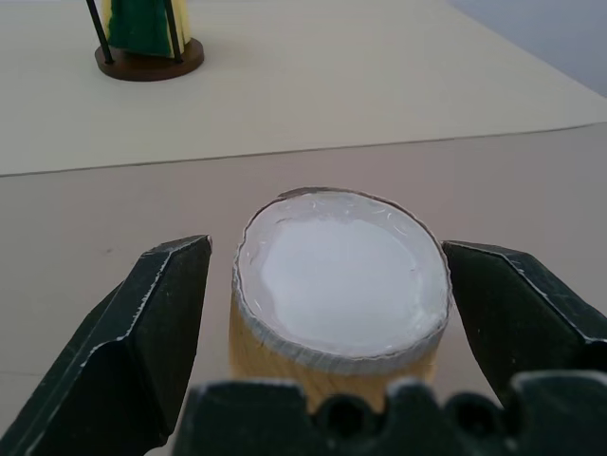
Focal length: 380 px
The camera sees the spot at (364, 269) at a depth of 3.5 in.
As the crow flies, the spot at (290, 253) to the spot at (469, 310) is 1.8 in.
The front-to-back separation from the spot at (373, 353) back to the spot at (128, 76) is 11.0 in.
